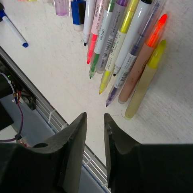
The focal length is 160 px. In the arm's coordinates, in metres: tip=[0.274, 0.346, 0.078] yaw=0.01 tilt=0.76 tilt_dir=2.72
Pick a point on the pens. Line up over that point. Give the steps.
Pens: pixel (121, 48)
Going straight down, the gripper lands at: (125, 94)
Gap right in the picture ~ -0.009 m
Gap up in the picture ~ 0.051 m
Picture right, in the arm's axes = (cos(yaw), sin(yaw)) = (cos(0.01), sin(0.01)) = (1.000, 0.010)
Picture up, in the arm's axes = (-sin(yaw), cos(yaw)) = (-0.010, 1.000)
Move = gap right * picture right + gap up * picture up = -0.009 * (1.000, 0.010) + 0.051 * (-0.010, 1.000) = (-0.010, 0.051) m
Goal = tip + move = (0.274, 0.346) + (-0.010, 0.051) = (0.264, 0.397) m
Length of the move = sqrt((-0.010)**2 + 0.051**2) = 0.052 m
Already lined up (within 0.02 m)? 0.052 >= 0.02, so no
